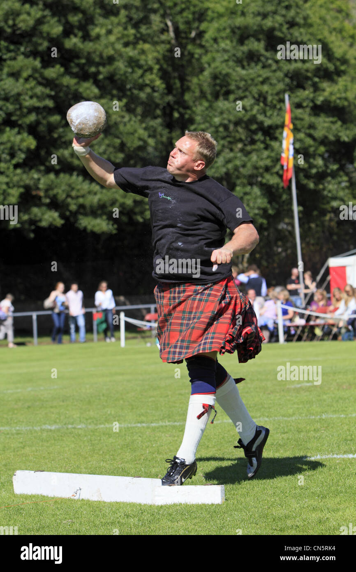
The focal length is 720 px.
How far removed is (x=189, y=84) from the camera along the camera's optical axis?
31.9 meters

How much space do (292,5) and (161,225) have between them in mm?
27117

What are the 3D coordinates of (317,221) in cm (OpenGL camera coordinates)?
(612, 285, -3172)

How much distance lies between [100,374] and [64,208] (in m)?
13.0

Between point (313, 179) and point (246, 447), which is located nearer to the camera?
point (246, 447)

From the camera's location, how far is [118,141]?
23547 millimetres

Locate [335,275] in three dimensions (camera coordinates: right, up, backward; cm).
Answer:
(471, 31, -2159)

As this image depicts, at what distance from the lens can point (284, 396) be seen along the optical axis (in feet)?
24.6

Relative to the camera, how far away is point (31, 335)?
23.8 meters

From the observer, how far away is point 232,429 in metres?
6.00

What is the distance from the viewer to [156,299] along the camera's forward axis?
4.09 m

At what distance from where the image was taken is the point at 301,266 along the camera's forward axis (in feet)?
66.3

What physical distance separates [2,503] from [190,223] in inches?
70.0

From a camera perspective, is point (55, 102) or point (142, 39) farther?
point (142, 39)

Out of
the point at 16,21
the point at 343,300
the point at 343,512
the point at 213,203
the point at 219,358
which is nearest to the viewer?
the point at 343,512

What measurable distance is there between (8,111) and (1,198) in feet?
8.61

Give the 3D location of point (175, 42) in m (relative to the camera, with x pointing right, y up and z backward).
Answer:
(-0.12, 10.66, -31.56)

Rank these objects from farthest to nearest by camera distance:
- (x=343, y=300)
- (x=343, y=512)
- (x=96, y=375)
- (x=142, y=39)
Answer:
(x=142, y=39) > (x=343, y=300) > (x=96, y=375) > (x=343, y=512)

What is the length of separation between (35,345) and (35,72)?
8414 millimetres

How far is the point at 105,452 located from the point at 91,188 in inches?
749

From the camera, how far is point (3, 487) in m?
4.11
